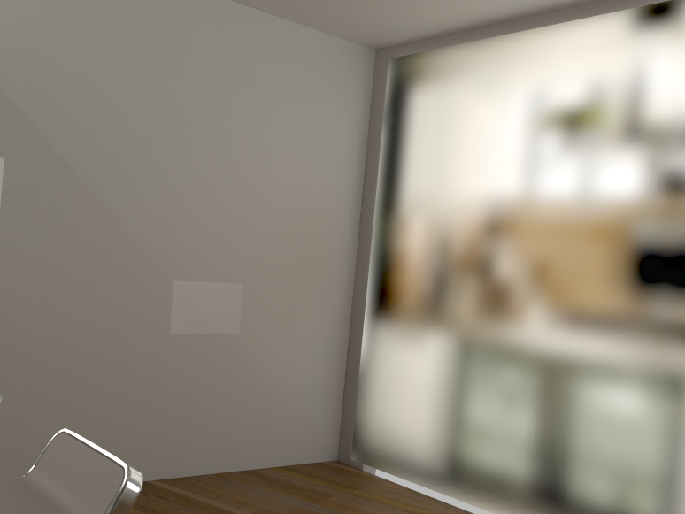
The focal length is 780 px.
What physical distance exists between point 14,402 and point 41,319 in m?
0.42

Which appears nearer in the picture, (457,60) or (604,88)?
(604,88)

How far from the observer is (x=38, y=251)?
385 cm

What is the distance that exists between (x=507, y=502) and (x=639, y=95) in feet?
7.09

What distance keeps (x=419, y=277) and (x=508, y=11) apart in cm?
159

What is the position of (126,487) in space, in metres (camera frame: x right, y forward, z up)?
(-0.42, 1.49, -0.44)

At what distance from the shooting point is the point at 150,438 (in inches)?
170

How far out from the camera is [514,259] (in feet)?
14.0

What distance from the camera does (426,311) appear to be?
15.4 ft

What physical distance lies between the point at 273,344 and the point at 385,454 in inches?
38.3

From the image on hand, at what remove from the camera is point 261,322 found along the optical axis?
4763 mm

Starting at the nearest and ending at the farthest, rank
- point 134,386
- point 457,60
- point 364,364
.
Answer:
point 134,386, point 457,60, point 364,364

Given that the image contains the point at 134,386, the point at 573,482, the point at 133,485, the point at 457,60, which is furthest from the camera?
the point at 457,60

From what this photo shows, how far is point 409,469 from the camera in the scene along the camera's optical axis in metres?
4.70

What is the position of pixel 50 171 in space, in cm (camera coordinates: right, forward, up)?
(-146, 387, 43)

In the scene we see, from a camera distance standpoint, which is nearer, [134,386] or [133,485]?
[133,485]

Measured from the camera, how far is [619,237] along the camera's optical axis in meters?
3.80

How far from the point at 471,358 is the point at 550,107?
4.68 ft

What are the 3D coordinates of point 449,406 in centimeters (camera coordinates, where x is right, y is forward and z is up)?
(61, 451, -86)

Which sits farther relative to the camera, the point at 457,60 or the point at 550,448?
the point at 457,60

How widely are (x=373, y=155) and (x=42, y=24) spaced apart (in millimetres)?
2224

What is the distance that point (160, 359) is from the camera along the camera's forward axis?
4.33 metres

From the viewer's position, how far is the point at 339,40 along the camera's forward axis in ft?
16.6
